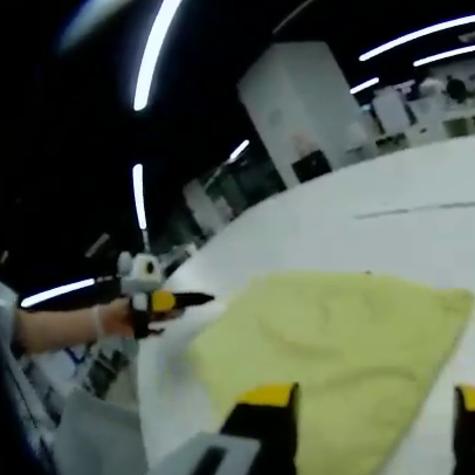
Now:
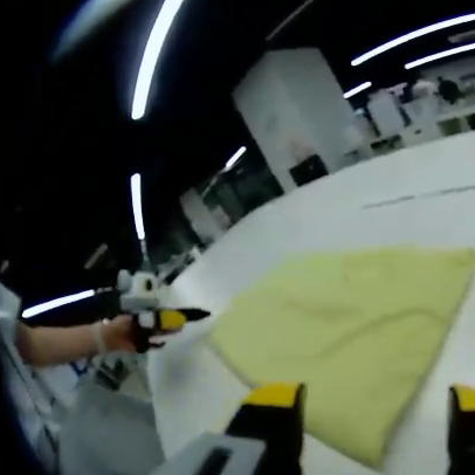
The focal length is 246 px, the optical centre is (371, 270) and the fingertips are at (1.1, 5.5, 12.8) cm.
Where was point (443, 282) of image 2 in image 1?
[430, 332]
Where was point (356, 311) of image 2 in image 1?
[336, 351]
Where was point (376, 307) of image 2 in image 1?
[357, 349]
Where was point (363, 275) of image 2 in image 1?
[346, 307]
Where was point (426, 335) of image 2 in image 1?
[406, 396]
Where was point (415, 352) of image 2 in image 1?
[397, 409]
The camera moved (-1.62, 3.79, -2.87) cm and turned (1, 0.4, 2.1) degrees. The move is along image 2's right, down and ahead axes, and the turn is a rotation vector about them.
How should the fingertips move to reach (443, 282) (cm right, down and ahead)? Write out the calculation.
Match in image 1: (430, 332)
Lens distortion: small
Corrected for the turn = (430, 332) rotated by (-1, -0.4, -2.1) degrees = (431, 334)
Disparity in y = 334 - 282 = 52 px
Pixels from centre = 334 - 270 = 64 px
Depth = (focal length × move down - pixels from centre × move ahead) / disparity = (246 × 3.79 - 64 × (-2.87)) / 52 = (932.34 - (-183.68)) / 52 = 1116.02 / 52 = 21.5 cm
Right of the camera ≈ 6.5 cm
Down from the camera ≈ 1.1 cm
From the fingertips = (right, down, depth) - fingertips = (6.5, 1.1, 21.5) - (1.1, 5.5, 12.8) = (5.4, -4.4, 8.7) cm
Is that point where the fingertips would close? no
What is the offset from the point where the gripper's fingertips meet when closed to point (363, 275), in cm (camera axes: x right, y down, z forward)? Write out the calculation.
Match in image 1: (346, 307)
Lens distortion: small
Corrected for the turn = (346, 307) rotated by (-1, -0.4, -2.1) degrees = (346, 312)
Disparity in y = 312 - 275 = 37 px
Pixels from centre = 312 - 270 = 42 px
Depth = (focal length × move down - pixels from centre × move ahead) / disparity = (246 × 3.79 - 42 × (-2.87)) / 37 = (932.34 - (-120.54)) / 37 = 1052.88 / 37 = 28.5 cm
Right of the camera = (x - centre x) × depth / focal length = (363 - 371) × 28.5 / 246 = -0.9 cm
Down from the camera = (y - centre y) × depth / focal length = (275 - 270) × 28.5 / 246 = 0.6 cm
From the fingertips = (right, down, depth) - fingertips = (-0.9, 0.6, 28.5) - (1.1, 5.5, 12.8) = (-2.0, -4.9, 15.7) cm
Is that point where the fingertips would close? no
